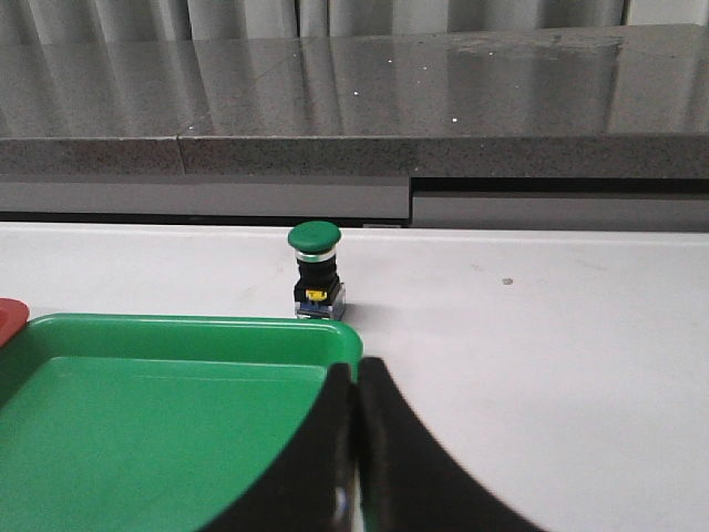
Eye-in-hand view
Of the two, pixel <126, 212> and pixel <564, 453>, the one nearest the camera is pixel <564, 453>.
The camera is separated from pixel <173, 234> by 22.4 inches.
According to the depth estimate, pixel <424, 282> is 18.3 inches from the camera.
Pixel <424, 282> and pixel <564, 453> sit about 7.5 inches from each other.
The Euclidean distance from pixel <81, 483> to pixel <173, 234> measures 12.0 inches.
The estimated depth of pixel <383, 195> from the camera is 21.6 inches.
